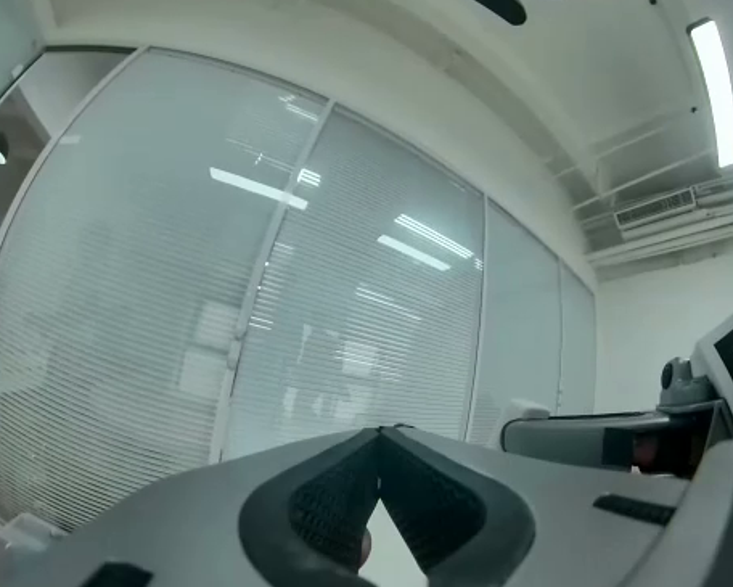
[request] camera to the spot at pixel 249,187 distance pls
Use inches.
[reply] 33.7 in
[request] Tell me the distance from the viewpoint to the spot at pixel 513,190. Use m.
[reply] 1.637 m
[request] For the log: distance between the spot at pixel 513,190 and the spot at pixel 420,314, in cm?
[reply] 141.2 cm
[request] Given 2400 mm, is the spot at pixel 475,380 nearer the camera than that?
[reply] yes
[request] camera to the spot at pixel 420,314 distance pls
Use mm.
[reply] 1051 mm
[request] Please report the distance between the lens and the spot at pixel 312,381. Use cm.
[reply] 81.9 cm
